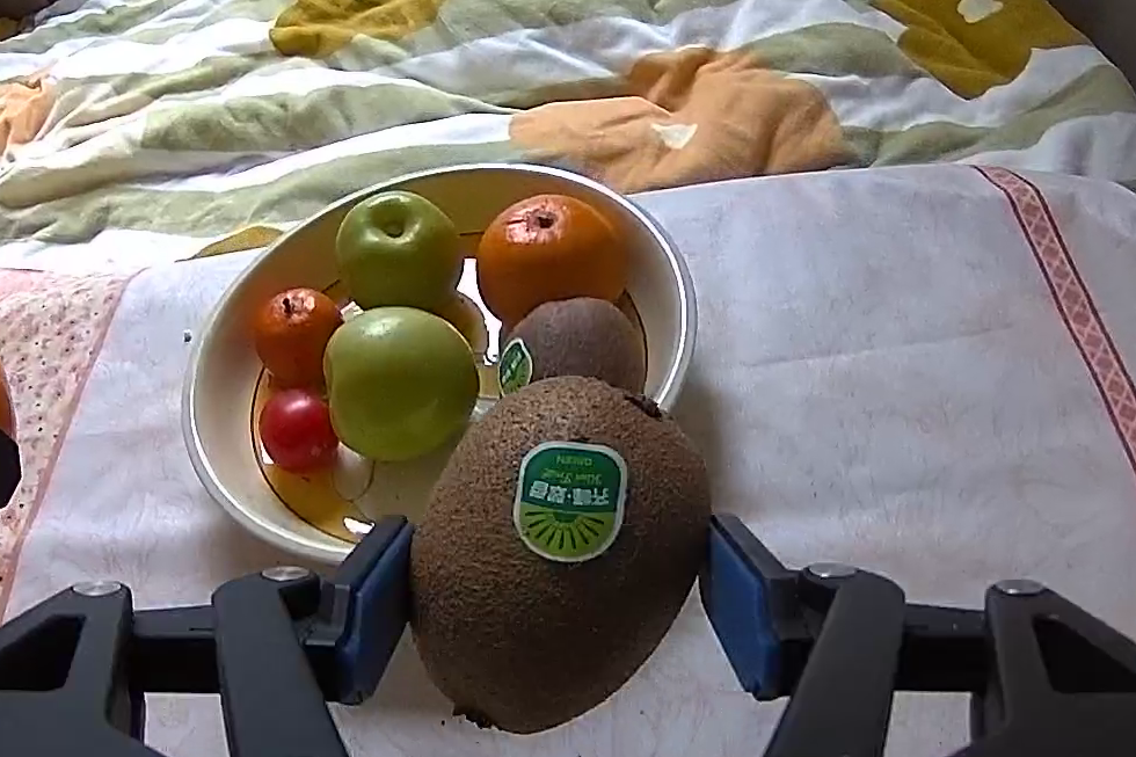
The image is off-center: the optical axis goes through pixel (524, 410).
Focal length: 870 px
in camera coordinates (x forward, y left, z up), what is the position of the brown kiwi? use millimetres. [116, -1, -32]
